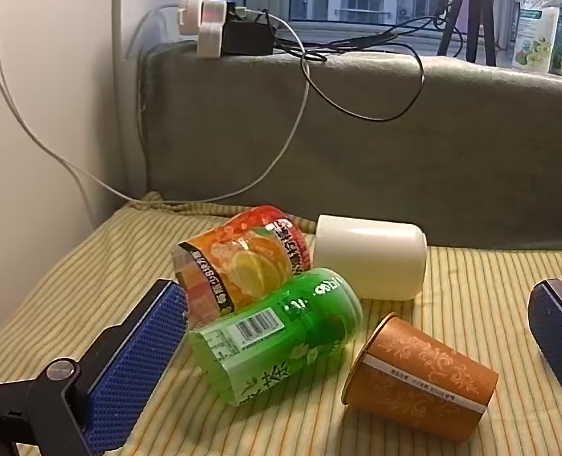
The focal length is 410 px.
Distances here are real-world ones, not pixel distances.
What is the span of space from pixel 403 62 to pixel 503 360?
13.37 inches

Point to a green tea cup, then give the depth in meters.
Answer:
(276,333), 0.268 meters

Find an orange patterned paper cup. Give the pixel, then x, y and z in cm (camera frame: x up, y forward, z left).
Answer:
(420,376), at (-9.2, 22.5, -7.9)

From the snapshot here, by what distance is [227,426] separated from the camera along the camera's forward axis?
0.255m

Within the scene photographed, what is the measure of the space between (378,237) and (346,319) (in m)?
0.088

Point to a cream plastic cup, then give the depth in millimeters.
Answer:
(369, 257), 342 millimeters

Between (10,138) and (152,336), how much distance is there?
1.300 ft

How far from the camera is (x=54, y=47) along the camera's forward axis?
0.398 meters

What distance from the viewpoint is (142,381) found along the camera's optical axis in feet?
0.291

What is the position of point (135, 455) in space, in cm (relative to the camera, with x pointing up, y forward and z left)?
(-15.2, 22.9, 10.2)

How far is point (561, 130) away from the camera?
0.399 meters

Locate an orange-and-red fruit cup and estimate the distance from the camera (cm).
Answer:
(243, 257), 31.6 cm

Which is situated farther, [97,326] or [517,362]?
[97,326]

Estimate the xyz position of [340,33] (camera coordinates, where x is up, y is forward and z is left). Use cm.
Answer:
(58.3, 112.0, -16.5)

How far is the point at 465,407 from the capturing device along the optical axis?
0.210m

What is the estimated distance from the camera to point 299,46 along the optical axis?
470 millimetres

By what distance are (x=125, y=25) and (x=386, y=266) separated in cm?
47.6

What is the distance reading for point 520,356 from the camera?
11.41 inches

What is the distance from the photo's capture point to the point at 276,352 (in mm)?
262

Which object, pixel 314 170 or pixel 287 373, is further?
pixel 314 170

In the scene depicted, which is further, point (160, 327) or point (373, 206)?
point (373, 206)
